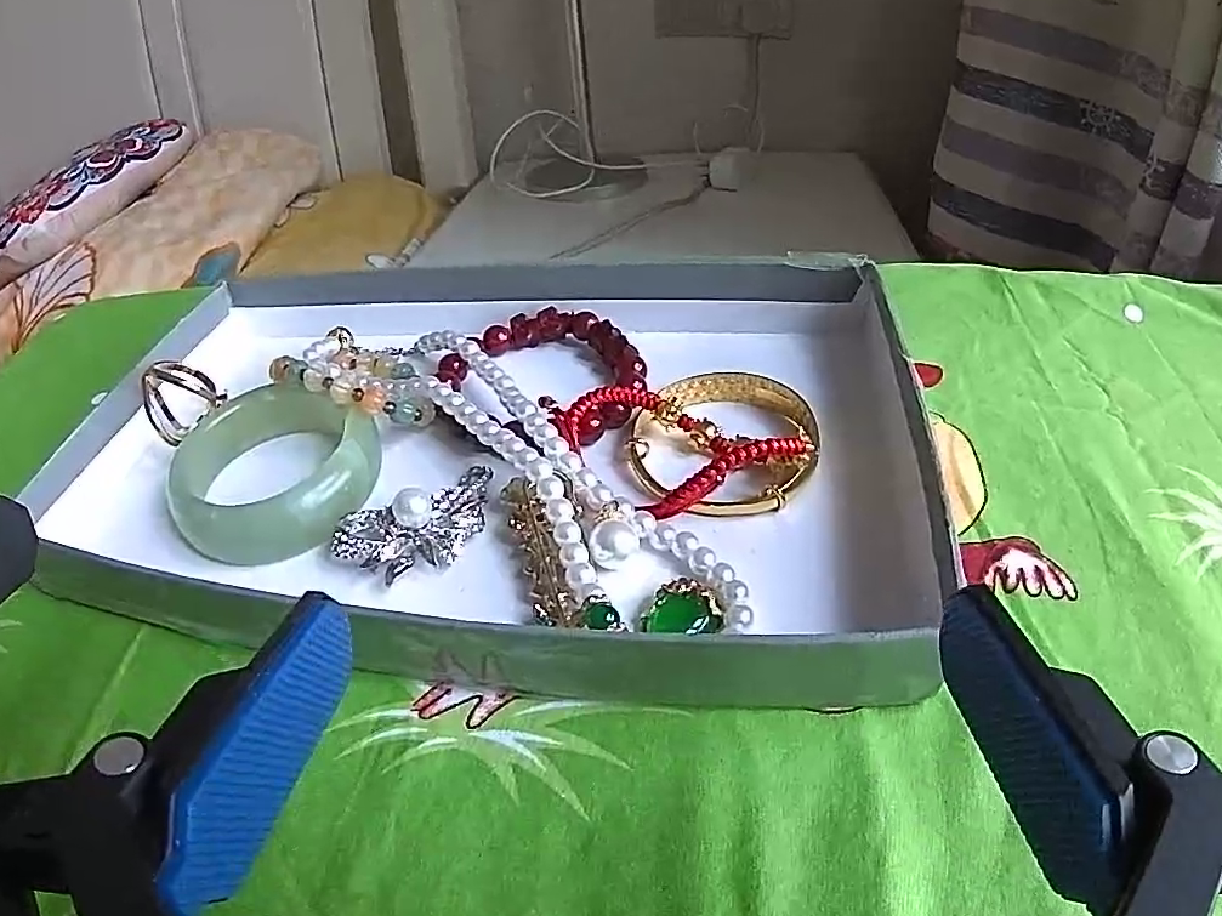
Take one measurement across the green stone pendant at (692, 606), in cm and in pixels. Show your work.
Real size ≈ 1.9 cm
Edges: (648, 606), (722, 606)
Size in pixels = 722 − 648 = 74 px
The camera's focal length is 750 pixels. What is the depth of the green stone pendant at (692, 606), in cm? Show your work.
Distance = focal length × real size ÷ size in pixels = 750 × 1.9 ÷ 74 = 19.3 cm
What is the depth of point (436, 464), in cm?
24.0
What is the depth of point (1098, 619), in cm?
17.0
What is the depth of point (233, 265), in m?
0.771
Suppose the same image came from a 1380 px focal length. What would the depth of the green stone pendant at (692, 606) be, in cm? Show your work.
Distance = focal length × real size ÷ size in pixels = 1380 × 1.9 ÷ 74 = 35.4 cm
